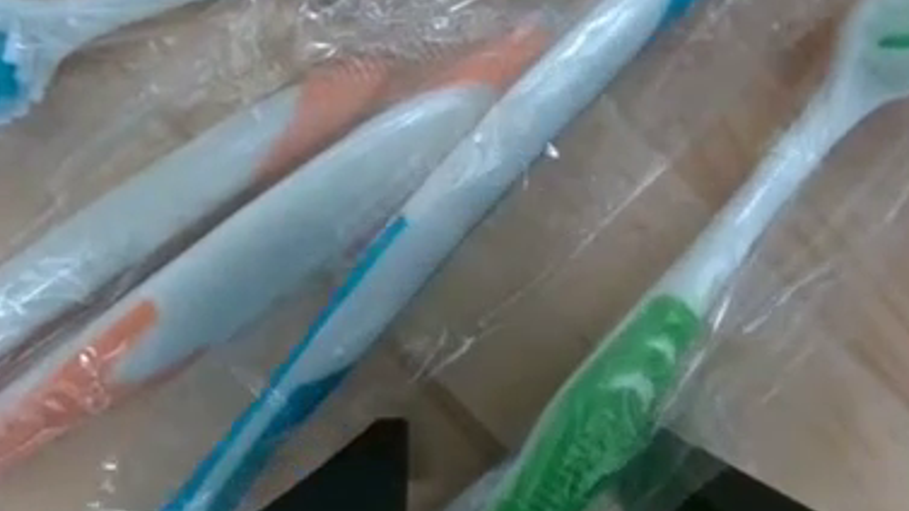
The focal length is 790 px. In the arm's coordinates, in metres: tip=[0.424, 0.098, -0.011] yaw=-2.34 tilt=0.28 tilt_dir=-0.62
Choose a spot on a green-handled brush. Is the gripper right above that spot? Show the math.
Green-handled brush: pixel (601, 425)
Where the gripper would land: (520, 452)
Offset right in the image: about 0.009 m
Offset up in the image: about 0.008 m
Image right, in the arm's axes = (cos(yaw), sin(yaw)) = (cos(-2.34), sin(-2.34)) = (-0.696, -0.718)
Image up, in the arm's axes = (-sin(yaw), cos(yaw)) = (0.718, -0.696)
Move = offset right * image right + offset up * image up = 0.009 * (-0.696, -0.718) + 0.008 * (0.718, -0.696) = (-0.001, -0.012) m
Target = tip + move = (0.424, 0.098) + (-0.001, -0.012) = (0.423, 0.086) m
Length of the move = sqrt((-0.001)^2 + (-0.012)^2) = 0.012 m
Lined up (within 0.02 m)? 0.012 < 0.02, so yes
